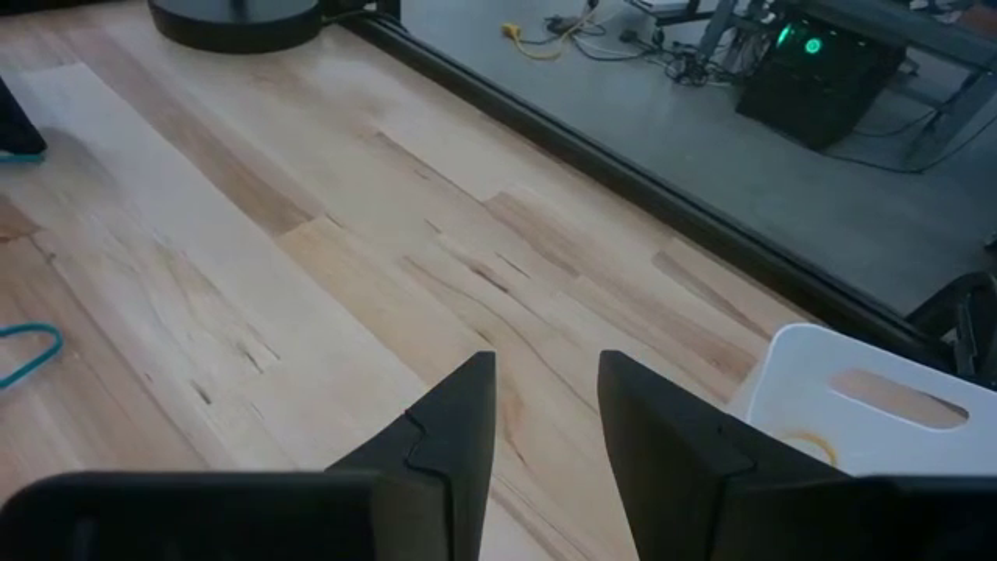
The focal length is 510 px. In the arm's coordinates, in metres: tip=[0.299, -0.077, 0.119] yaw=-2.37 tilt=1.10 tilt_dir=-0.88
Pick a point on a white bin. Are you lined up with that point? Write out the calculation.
White bin: at (874, 443)
Spot straight below the gripper: (468, 547)
Offset right in the image ≈ 0.195 m
Offset up in the image ≈ 0.048 m
Image right, in the arm's axes = (cos(yaw), sin(yaw)) = (cos(-2.37), sin(-2.37)) = (-0.717, -0.697)
Image up, in the arm's axes = (-sin(yaw), cos(yaw)) = (0.697, -0.717)
Move = offset right · image right + offset up · image up = 0.195 · (-0.717, -0.697) + 0.048 · (0.697, -0.717) = (-0.106, -0.170) m
Goal = tip + move = (0.299, -0.077) + (-0.106, -0.170) = (0.193, -0.247) m
Distance to move = √((-0.106)² + (-0.170)²) = 0.200 m
Lined up (within 0.02 m)? 0.200 ≥ 0.02, so no
